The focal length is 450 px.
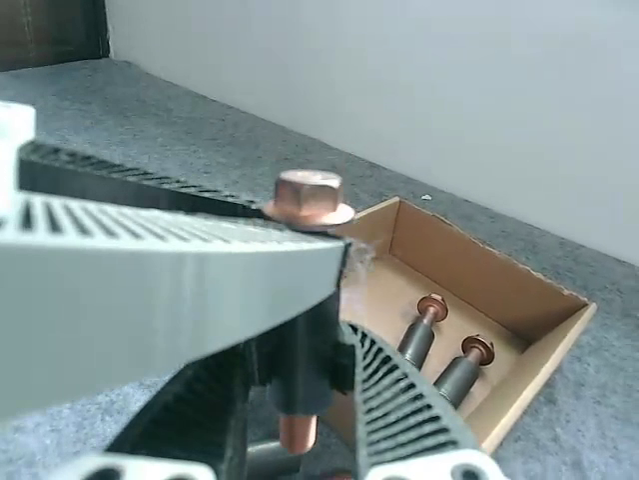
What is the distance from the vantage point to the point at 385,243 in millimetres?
361

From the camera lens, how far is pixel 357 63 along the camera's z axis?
0.484m

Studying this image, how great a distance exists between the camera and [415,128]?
478 mm

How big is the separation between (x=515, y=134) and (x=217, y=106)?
374mm

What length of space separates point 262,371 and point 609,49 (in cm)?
39.5

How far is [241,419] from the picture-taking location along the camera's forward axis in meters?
0.087

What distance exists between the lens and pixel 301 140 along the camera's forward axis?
545 mm

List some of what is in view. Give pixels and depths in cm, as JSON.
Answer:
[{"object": "dark sleeve", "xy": [301, 371], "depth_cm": 10.6}]

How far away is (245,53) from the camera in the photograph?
55.8 centimetres

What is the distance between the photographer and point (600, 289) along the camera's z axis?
14.87 inches

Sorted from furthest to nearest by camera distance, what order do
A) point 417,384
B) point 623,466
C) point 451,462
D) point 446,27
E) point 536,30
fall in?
point 446,27
point 536,30
point 623,466
point 417,384
point 451,462

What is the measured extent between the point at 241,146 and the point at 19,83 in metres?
0.313

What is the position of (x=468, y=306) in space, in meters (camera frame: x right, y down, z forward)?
(0.102, 0.049, 0.333)

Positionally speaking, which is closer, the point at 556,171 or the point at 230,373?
the point at 230,373

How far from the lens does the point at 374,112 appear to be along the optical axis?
0.497m

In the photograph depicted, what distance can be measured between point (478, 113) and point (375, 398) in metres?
0.404

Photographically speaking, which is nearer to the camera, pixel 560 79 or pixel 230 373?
pixel 230 373

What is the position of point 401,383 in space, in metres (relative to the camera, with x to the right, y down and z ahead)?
(0.015, 0.030, 0.094)
